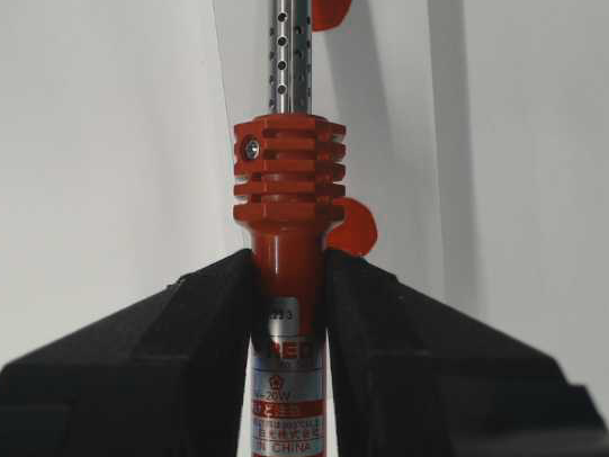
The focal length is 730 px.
The point at 584,144 closer than the soldering iron @ 288,177? (yes/no)

No

Depth reading at the point at 146,316?

105 mm

how far between the soldering iron @ 288,177 and the point at 146,316

58 mm

Determine whether the point at 315,162 is positioned farther from the camera than the point at 384,279. (yes/no)

Yes

From this vantage point, how far off is the point at 3,437?

72 mm

distance from camera to the point at 189,262?

226 mm

How far is the point at 583,189 from me, looking through this camera?

221 mm

